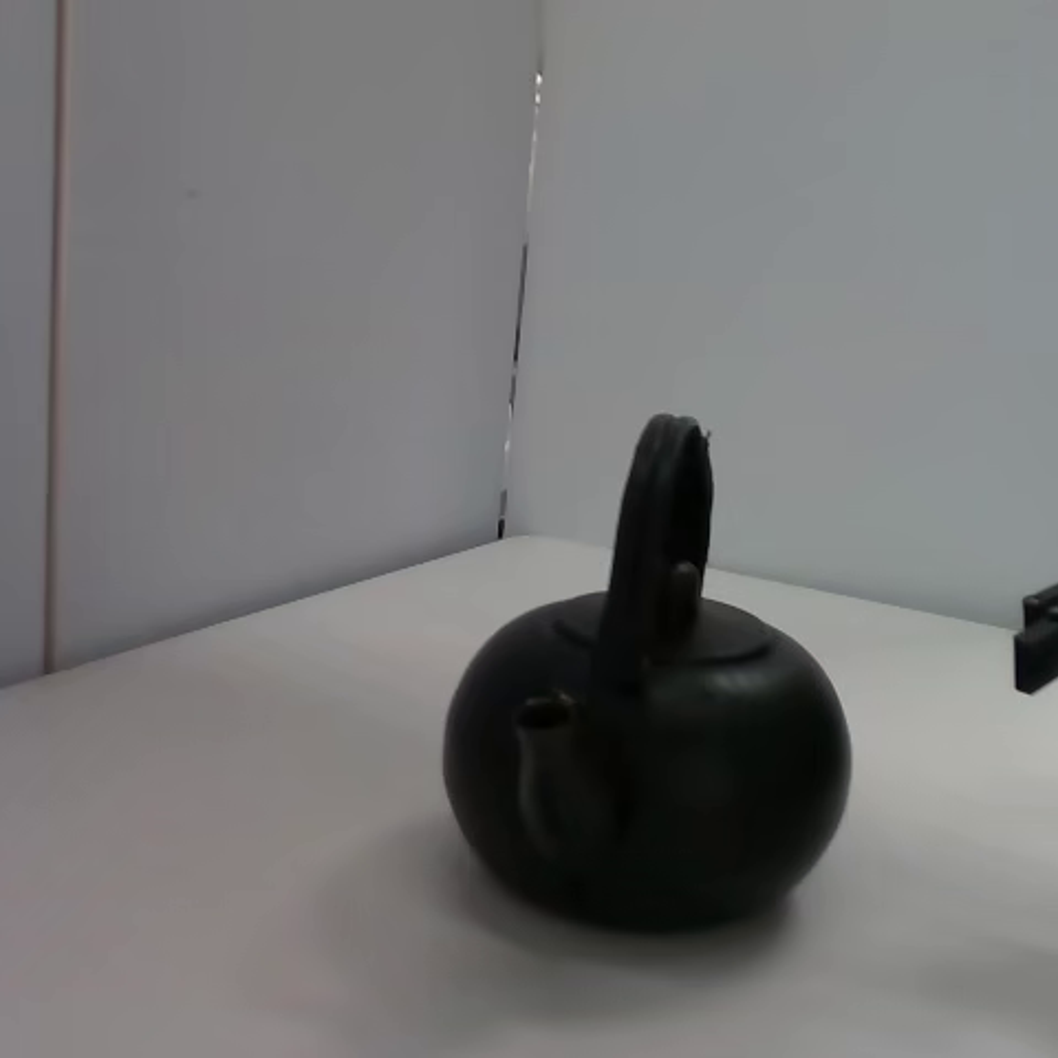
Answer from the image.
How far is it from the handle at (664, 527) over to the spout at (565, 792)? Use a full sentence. In the real scene, the handle at (664, 527) and the spout at (565, 792) are separated by 3.4in, point to point.
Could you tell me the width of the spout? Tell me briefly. The spout is approximately 0.9in in width.
